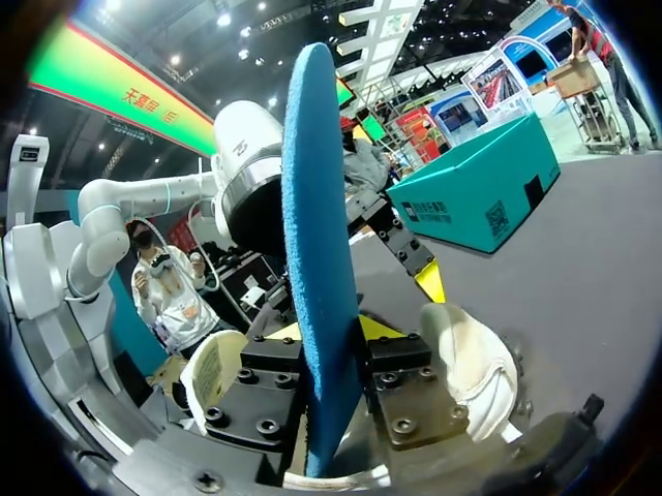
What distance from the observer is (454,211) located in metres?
0.32

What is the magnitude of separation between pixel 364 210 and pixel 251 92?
274.71 inches

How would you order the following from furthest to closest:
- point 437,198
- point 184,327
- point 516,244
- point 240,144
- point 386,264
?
1. point 184,327
2. point 386,264
3. point 437,198
4. point 516,244
5. point 240,144

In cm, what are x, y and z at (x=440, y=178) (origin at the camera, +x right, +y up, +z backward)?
(15.9, 9.1, -29.9)

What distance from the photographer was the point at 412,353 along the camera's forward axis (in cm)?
6.8

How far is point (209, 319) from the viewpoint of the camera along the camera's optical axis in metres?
1.10

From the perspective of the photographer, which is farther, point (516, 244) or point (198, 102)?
point (198, 102)

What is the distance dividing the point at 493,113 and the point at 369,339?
7817 mm

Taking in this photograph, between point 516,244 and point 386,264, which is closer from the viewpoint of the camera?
point 516,244

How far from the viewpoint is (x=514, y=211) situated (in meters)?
0.26

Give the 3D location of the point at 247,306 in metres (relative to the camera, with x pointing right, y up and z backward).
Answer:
(-0.861, -0.672, -1.953)

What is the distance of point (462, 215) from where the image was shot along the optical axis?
0.30m

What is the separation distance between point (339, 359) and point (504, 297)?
0.22 meters

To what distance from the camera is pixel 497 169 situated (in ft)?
0.82

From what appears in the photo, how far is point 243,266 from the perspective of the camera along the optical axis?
2.31 m

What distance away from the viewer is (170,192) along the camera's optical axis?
16.93 inches

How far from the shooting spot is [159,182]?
0.41 meters

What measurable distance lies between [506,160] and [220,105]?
6871mm

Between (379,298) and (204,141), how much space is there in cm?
711.0

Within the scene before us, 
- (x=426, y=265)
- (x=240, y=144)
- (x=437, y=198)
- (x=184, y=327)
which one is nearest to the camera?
(x=426, y=265)

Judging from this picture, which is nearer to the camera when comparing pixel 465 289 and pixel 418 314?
pixel 465 289

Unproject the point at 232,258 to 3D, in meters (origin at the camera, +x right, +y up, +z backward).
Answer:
(-1.127, -0.229, -2.196)

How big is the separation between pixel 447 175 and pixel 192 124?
264.34 inches
